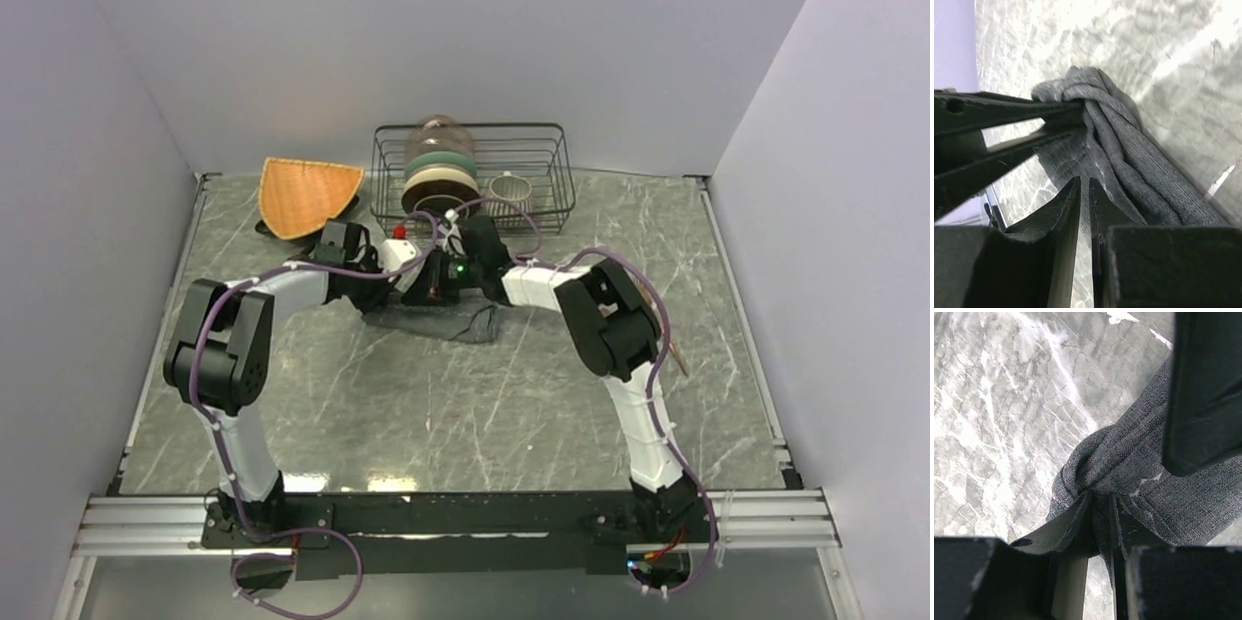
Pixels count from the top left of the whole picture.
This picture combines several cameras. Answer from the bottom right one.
Q: Determine whether the napkin at (1124, 456) is positioned to the right of the gripper in the frame. Write 1 for yes and 0 for no.
A: 1
Q: How far is it, along the gripper's heading, from the fingertips to the napkin at (1124, 456)? (Unit: centimetres) Round it. Leave out the unit.
A: 1
